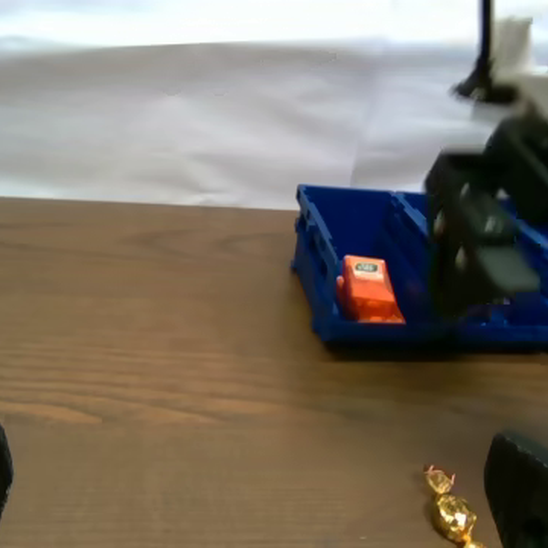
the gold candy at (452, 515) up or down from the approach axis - down
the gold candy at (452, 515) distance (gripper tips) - 22.7 centimetres
